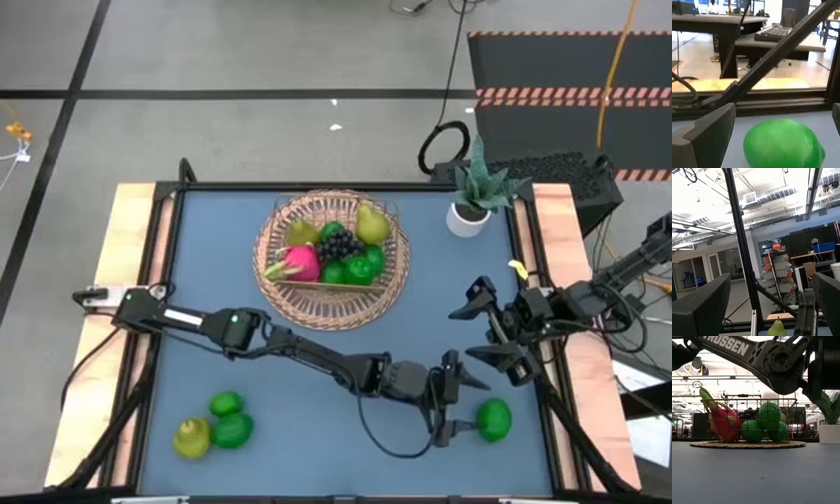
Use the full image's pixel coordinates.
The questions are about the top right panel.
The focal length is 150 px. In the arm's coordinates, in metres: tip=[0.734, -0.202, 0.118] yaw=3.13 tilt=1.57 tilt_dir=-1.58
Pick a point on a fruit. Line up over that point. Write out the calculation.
Fruit: pixel (784, 142)
Where the gripper would land: (778, 164)
Offset right in the picture: about 0.006 m
Offset up in the picture: about 0.015 m
Picture right, in the arm's axes = (cos(yaw), sin(yaw)) = (cos(3.13), sin(3.13)) = (-1.000, 0.012)
Picture up, in the arm's axes = (-sin(yaw), cos(yaw)) = (-0.012, -1.000)
Move = offset right * picture right + offset up * picture up = 0.006 * (-1.000, 0.012) + 0.015 * (-0.012, -1.000) = (-0.006, -0.015) m
Target = tip + move = (0.734, -0.202) + (-0.006, -0.015) = (0.728, -0.217) m
Distance to move = sqrt((-0.006)^2 + (-0.015)^2) = 0.016 m
Already lined up (within 0.02 m)? 0.016 < 0.02, so yes
